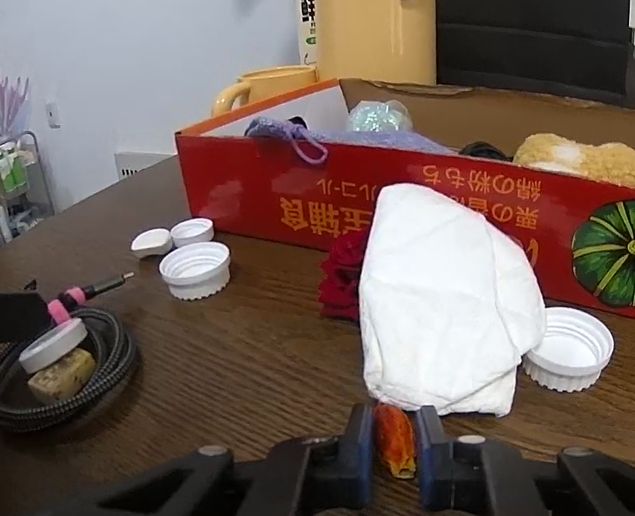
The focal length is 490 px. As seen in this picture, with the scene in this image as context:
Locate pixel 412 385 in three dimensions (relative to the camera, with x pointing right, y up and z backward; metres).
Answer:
(0.032, -0.044, -0.163)

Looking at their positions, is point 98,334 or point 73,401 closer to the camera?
point 73,401

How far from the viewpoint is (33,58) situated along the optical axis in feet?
4.556

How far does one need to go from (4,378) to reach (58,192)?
1.656 m

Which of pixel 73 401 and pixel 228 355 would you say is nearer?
pixel 73 401

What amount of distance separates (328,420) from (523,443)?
7.5 cm

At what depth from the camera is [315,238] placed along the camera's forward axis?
298 millimetres

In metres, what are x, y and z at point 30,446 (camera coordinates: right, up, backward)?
(-0.133, -0.079, -0.181)

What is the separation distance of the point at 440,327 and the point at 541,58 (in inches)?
19.21

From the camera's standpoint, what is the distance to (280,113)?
412 mm

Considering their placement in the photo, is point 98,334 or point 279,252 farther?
point 279,252

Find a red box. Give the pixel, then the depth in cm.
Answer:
(523, 213), 21.8 cm

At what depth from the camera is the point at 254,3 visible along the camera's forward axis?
853 mm

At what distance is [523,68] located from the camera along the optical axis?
0.537 meters

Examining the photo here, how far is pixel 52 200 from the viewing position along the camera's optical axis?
1684 millimetres

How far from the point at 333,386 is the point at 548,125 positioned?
32.8 cm

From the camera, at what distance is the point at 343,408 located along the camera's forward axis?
187mm

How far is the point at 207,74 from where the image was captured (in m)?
0.994
